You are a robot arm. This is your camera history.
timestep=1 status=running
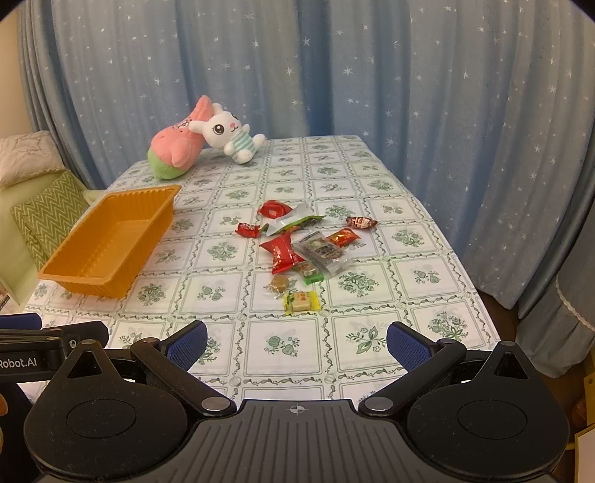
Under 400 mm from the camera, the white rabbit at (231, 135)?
No.
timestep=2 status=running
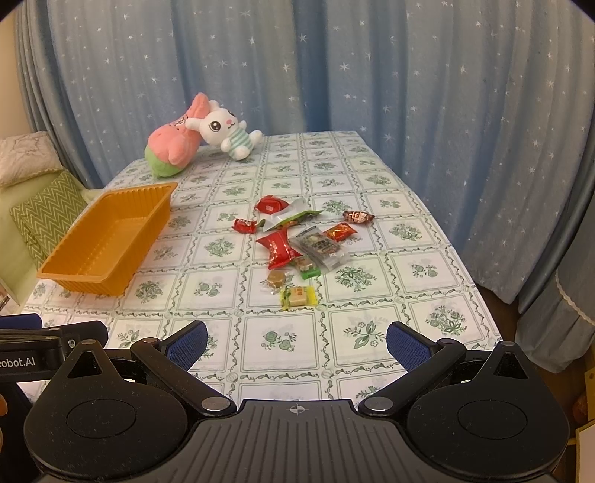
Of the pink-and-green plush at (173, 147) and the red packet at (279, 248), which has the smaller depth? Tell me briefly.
It's the red packet.
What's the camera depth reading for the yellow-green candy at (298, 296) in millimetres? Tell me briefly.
I'd estimate 336 mm.
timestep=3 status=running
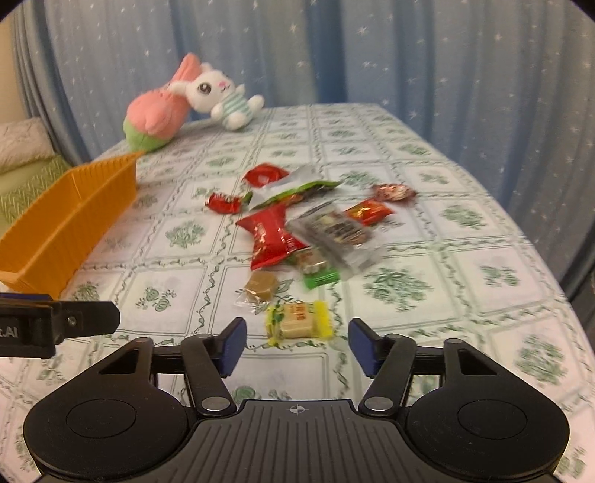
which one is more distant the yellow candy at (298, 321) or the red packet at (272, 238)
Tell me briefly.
The red packet, by depth.
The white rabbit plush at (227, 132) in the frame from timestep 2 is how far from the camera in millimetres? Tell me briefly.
The depth is 637 mm.
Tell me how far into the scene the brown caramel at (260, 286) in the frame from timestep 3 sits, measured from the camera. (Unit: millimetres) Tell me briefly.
That's 207 mm.
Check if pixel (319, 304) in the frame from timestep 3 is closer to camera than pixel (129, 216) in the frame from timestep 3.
Yes.
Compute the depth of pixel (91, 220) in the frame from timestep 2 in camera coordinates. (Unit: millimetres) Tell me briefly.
Roughly 463 mm from the viewpoint.
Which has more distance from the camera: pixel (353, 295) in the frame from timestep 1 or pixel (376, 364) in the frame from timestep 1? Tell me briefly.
Pixel (353, 295) in the frame from timestep 1 is further away.
